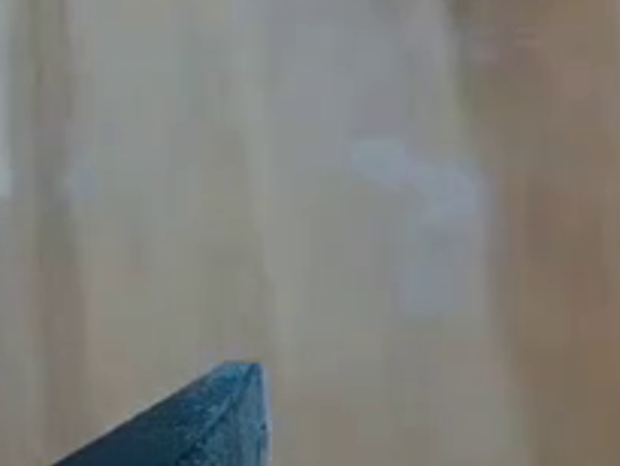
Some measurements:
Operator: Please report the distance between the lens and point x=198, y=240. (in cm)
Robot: 19.2 centimetres
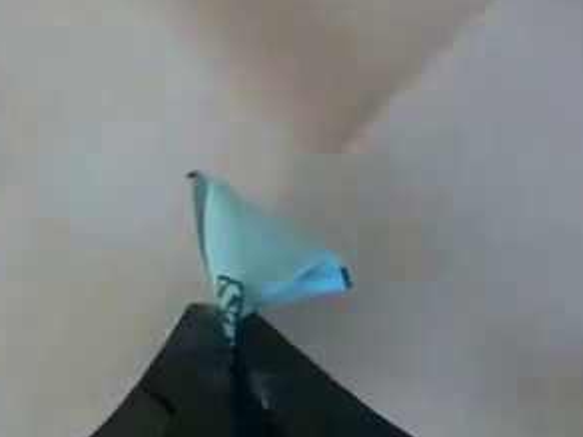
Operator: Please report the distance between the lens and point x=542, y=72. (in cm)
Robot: 11.6 centimetres
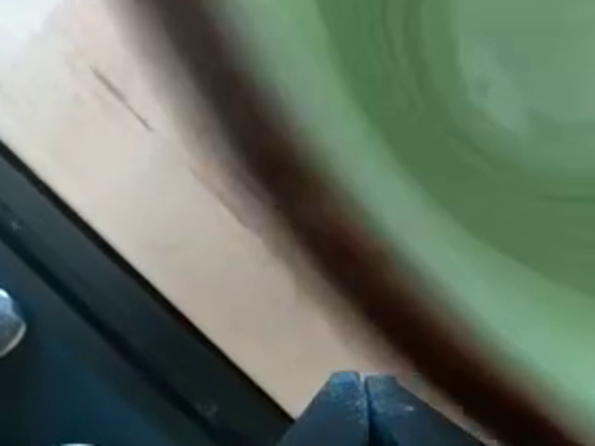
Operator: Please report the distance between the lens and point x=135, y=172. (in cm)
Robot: 13.2 centimetres
